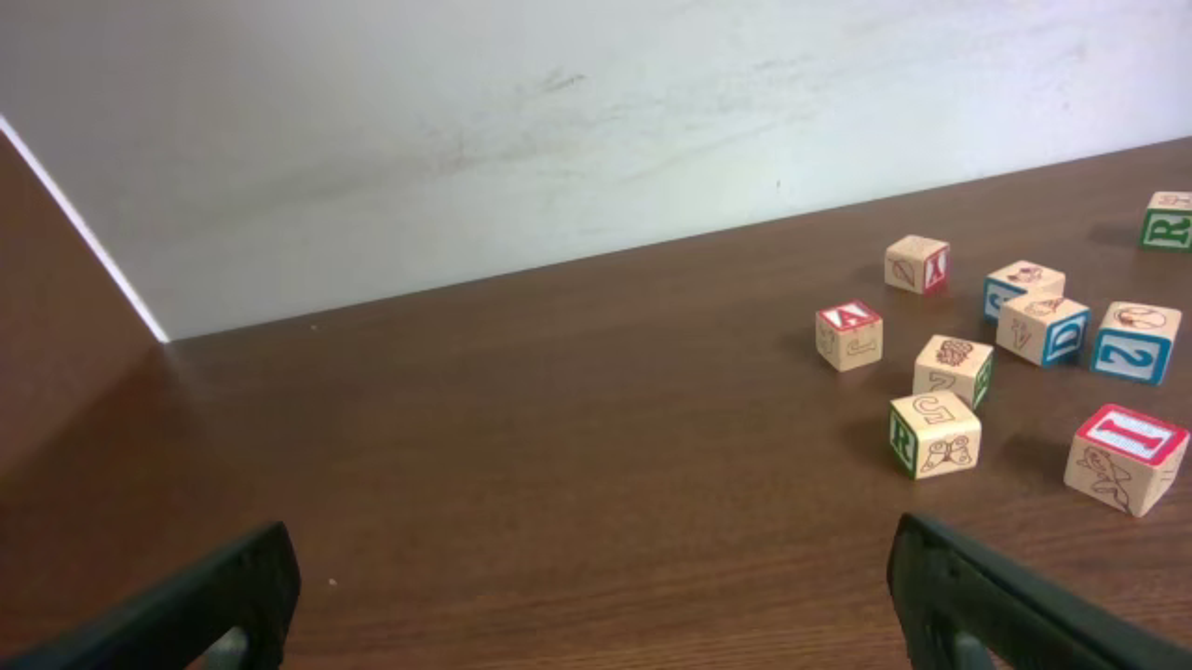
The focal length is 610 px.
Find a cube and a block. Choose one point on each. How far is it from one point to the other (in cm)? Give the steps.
Cube: at (934, 419), depth ≈ 29.2 cm
Block: at (1127, 445), depth ≈ 25.5 cm
Gap in the image plane ≈ 6.3 cm
Depth gap = 29.2 - 25.5 = 3.7 cm
Distance = √(gap in the image plane² + depth gap²) = √(6.3² + 3.7²) = 7.3 cm
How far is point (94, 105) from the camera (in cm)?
57.2
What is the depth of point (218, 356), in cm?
62.8
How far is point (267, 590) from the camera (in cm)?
8.6
